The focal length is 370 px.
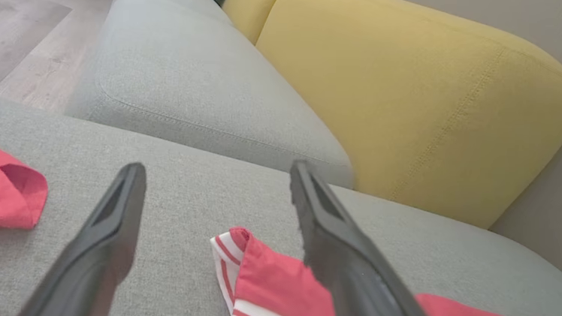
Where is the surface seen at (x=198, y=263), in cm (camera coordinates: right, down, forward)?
(-6.1, 7.9, 27.1)

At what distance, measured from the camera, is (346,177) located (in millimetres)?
782

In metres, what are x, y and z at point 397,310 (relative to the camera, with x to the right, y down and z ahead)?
(0.019, 0.026, 0.067)

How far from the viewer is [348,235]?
3.21 inches

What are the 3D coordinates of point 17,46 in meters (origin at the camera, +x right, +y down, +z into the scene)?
(-1.005, -0.428, 1.236)

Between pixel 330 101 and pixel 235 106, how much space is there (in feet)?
1.28

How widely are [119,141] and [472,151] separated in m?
0.64

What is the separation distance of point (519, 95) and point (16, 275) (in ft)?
2.57

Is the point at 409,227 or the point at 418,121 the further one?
the point at 418,121

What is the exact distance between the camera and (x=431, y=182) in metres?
0.76

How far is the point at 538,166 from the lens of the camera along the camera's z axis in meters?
0.82

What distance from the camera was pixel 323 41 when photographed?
1131 millimetres

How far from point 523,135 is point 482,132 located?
0.298ft

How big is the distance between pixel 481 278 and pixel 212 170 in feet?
1.13

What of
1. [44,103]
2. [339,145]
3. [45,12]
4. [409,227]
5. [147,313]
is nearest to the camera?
[147,313]

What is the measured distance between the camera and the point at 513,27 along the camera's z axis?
1004 mm

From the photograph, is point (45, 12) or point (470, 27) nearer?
point (470, 27)

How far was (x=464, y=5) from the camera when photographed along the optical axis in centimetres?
114.9

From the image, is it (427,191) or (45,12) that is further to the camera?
(45,12)

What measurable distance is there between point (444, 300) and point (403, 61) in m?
0.60

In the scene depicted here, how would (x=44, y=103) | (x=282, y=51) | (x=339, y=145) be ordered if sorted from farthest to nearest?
(x=282, y=51), (x=44, y=103), (x=339, y=145)

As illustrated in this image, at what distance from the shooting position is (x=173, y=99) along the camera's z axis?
0.60 metres

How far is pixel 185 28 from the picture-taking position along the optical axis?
1023mm
